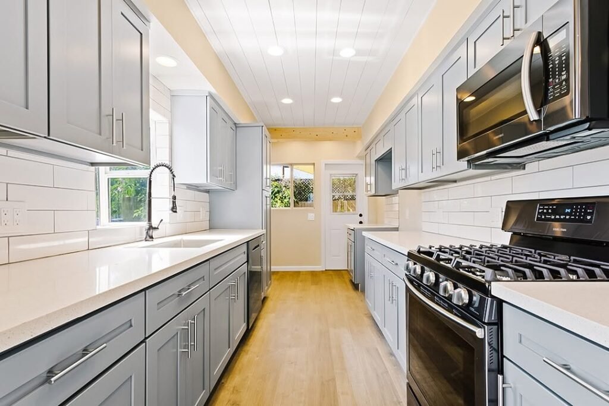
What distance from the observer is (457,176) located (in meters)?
2.41

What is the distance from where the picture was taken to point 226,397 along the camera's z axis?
212 centimetres

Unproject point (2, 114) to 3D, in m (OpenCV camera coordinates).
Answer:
(-0.86, -0.25, 0.99)

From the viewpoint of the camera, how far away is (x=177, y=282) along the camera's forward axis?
1485mm

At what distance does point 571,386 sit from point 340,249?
5.80 m

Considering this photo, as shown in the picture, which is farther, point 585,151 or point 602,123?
point 585,151

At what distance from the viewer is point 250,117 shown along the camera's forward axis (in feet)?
15.9

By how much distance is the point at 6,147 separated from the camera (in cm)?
139

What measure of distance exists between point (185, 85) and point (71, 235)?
5.47ft

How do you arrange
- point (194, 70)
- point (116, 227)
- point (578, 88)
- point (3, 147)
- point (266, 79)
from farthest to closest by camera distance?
point (266, 79) → point (194, 70) → point (116, 227) → point (3, 147) → point (578, 88)

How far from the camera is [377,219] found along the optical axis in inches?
246

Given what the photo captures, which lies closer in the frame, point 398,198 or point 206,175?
point 206,175

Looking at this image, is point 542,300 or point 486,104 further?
point 486,104

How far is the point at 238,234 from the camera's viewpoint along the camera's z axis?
3.21 metres

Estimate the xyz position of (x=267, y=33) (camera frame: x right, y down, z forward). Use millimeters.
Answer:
(-297, -1376, 2822)

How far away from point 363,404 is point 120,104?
6.89 ft

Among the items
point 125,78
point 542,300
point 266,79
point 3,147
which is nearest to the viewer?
point 542,300

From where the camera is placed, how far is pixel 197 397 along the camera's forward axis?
177cm

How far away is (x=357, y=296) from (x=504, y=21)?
3.63 m

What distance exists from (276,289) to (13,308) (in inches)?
173

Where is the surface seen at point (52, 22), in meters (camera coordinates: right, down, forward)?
(-0.88, -0.63, 1.21)

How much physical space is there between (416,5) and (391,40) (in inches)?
20.4

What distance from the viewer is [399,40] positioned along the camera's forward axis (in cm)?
293
